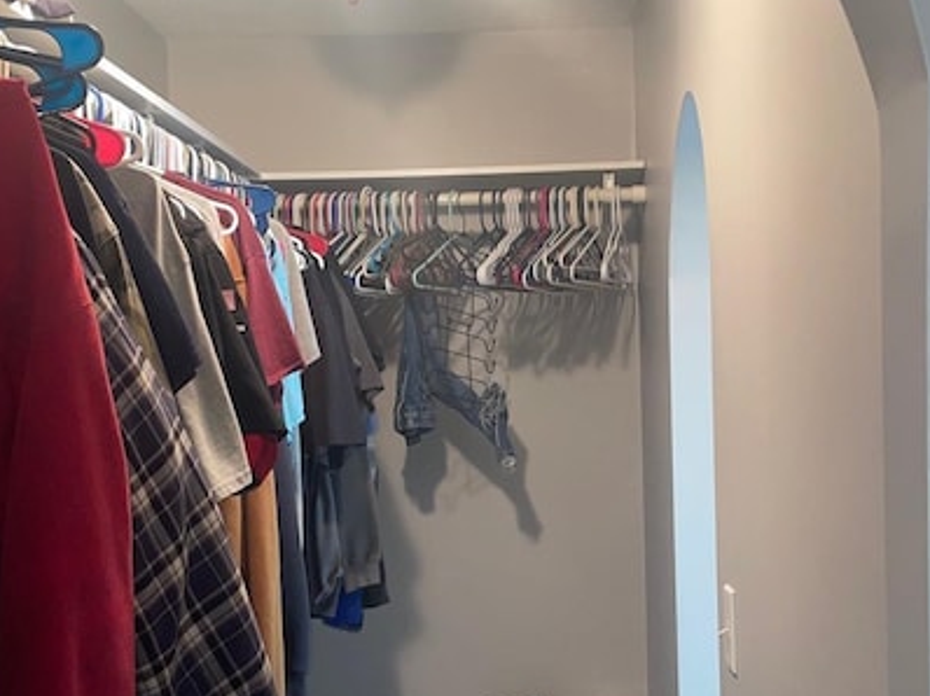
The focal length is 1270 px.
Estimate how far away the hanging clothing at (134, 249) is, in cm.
149.7
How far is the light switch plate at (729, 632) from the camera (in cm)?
191.5
